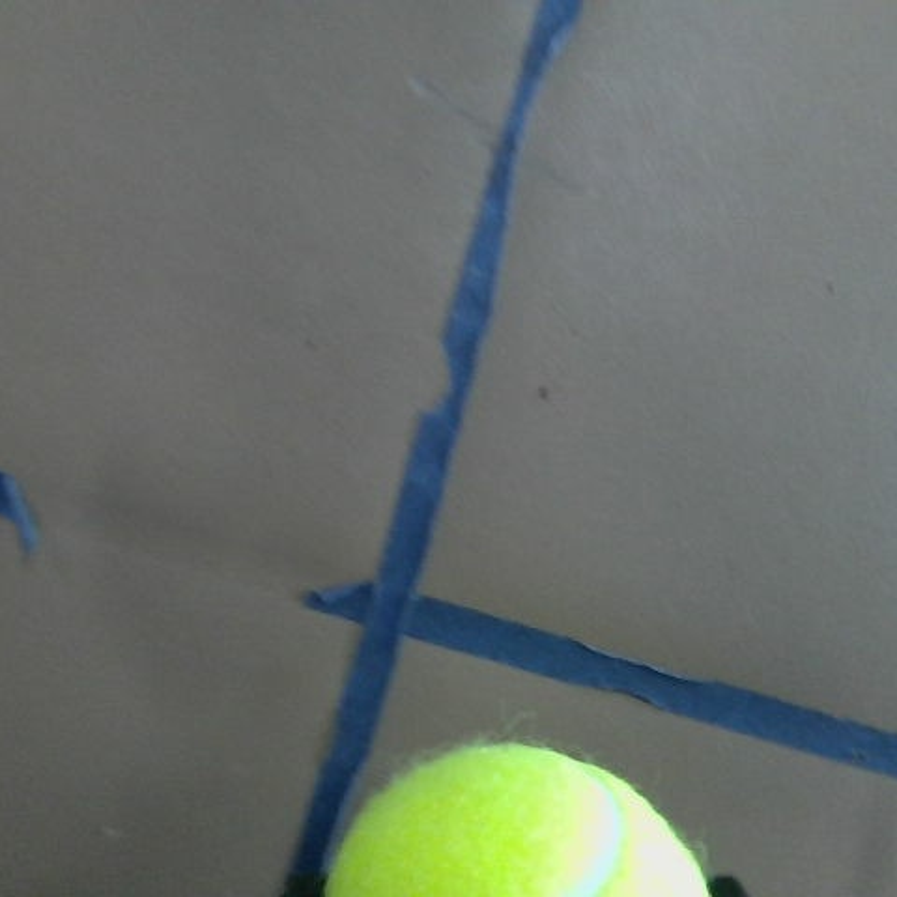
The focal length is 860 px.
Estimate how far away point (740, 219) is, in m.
0.208
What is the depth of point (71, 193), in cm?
20.2
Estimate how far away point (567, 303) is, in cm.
20.5
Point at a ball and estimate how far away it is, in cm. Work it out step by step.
Pixel: (490, 821)
Endpoints: (355, 820), (662, 820)
Span in the image = 662 − 355 = 307 px
Physical span ≈ 5.8 cm
Distance = focal length × physical span / span in the image = 860 × 5.8 / 307 = 16.2 cm
